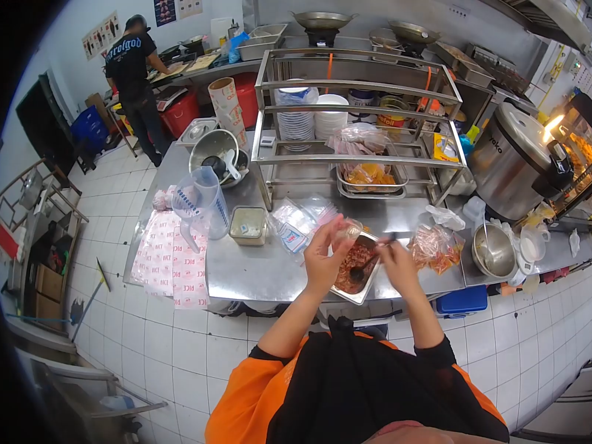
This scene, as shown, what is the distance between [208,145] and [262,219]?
340 mm

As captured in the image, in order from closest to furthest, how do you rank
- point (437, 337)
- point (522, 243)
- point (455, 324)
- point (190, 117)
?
1. point (437, 337)
2. point (522, 243)
3. point (455, 324)
4. point (190, 117)

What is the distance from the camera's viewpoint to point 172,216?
748 mm

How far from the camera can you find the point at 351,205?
789 millimetres

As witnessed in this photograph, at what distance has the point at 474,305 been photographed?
2.595 feet

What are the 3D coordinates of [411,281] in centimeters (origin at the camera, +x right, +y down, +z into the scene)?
(21.8, 11.6, 38.5)

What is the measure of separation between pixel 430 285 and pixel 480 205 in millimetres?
350

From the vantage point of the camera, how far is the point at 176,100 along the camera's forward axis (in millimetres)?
1804

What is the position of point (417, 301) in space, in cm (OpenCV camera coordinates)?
(22.9, 15.6, 37.4)

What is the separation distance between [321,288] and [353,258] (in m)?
0.24

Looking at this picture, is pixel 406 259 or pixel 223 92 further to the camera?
pixel 223 92

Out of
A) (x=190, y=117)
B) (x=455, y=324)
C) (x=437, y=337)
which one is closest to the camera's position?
(x=437, y=337)

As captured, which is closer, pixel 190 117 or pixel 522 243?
pixel 522 243

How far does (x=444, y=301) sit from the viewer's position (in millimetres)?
836

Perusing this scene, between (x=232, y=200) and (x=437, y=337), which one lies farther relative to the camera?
(x=232, y=200)

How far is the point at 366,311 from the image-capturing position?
1.14 m

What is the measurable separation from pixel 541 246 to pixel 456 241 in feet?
1.55

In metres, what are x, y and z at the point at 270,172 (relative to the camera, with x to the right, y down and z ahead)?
(-0.087, -0.161, 0.733)

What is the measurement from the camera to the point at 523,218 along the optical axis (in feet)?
1.91

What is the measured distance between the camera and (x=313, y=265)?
377mm

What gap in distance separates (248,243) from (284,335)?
34.0cm

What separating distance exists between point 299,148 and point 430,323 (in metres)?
0.73

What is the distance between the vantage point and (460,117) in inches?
67.55
